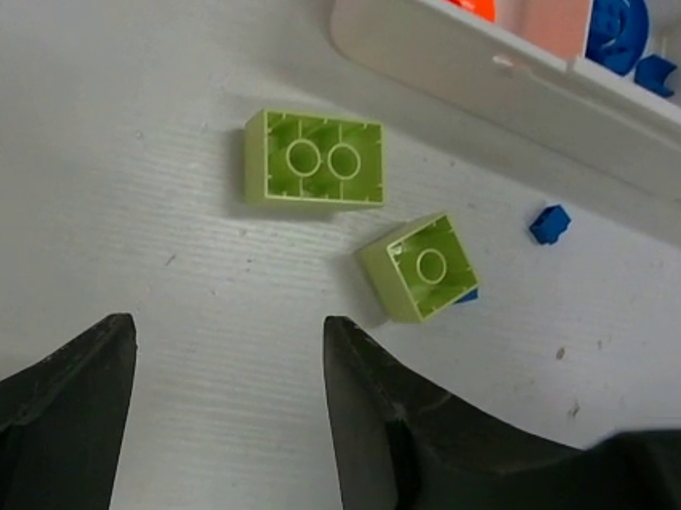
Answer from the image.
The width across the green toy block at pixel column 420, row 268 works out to 1.4 inches.
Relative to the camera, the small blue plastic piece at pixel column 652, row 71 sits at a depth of 11.8 inches.
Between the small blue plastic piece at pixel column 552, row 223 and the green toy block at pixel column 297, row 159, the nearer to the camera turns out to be the green toy block.
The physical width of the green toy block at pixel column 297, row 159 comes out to 1.2 inches.
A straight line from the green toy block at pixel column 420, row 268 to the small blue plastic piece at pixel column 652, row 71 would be 6.7 inches long.
